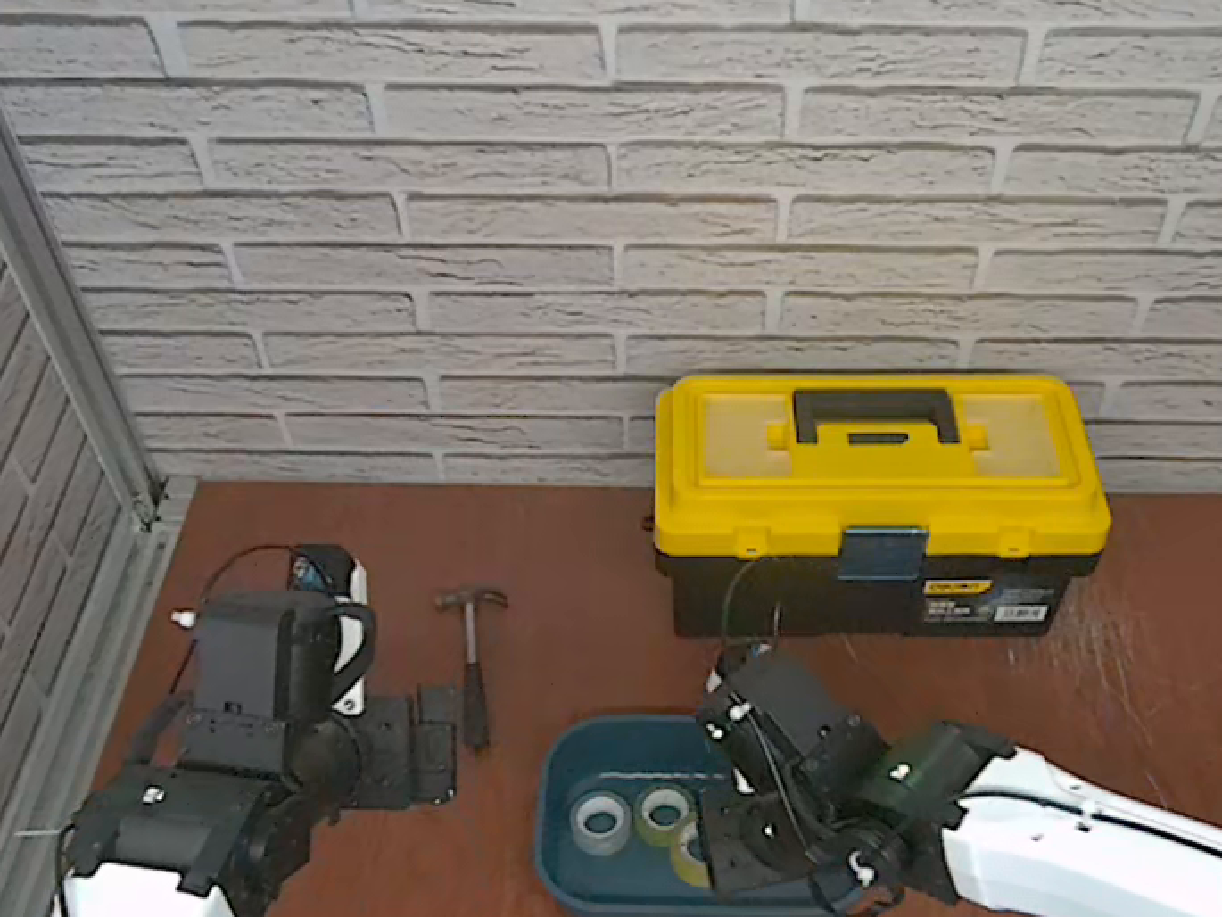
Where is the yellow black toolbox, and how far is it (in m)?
(784, 503), 1.005 m
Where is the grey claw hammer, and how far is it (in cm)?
(464, 600), 112.9 cm
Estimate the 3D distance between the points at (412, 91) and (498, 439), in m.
0.351
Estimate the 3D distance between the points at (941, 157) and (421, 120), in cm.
39.9
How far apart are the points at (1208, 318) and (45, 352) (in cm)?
99.8
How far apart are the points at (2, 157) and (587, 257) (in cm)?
44.7
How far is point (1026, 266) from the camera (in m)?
1.085
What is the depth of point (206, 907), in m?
0.512
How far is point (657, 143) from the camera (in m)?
1.000
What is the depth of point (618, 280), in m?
1.091
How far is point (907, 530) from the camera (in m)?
1.004
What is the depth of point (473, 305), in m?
1.113
